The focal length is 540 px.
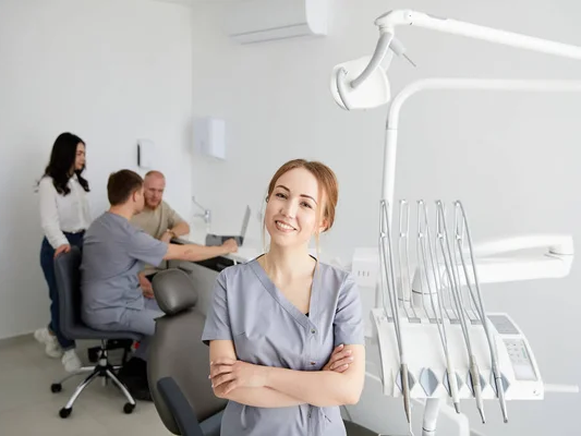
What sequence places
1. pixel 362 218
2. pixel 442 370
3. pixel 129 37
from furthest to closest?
pixel 129 37 > pixel 362 218 > pixel 442 370

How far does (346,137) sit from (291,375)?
7.24 feet

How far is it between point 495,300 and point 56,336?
2.66 metres

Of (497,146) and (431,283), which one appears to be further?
(497,146)

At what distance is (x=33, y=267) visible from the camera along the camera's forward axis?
3770 mm

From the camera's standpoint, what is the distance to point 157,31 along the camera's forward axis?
4.12 meters

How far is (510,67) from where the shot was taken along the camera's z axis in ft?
7.90

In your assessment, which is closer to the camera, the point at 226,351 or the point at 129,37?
the point at 226,351

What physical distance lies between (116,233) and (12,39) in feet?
5.42

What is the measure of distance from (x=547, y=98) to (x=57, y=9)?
3.07 m

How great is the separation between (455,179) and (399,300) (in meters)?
1.37

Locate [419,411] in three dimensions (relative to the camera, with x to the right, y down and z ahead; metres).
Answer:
(0.46, 0.69, 1.93)

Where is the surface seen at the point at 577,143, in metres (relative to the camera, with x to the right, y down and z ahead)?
(1.19, -0.31, 2.24)

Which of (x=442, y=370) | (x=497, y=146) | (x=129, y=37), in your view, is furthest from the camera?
(x=129, y=37)

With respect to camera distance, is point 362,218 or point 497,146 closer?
point 497,146

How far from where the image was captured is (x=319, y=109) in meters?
3.36

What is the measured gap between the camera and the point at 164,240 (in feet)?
11.5

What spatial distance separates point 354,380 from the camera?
4.04ft

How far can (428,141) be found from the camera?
2762 mm

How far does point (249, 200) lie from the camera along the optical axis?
13.0ft

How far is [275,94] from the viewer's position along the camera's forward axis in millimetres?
3654

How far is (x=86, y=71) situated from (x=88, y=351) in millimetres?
1908

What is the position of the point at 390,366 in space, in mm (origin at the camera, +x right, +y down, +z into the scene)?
(226, 336, 1222)
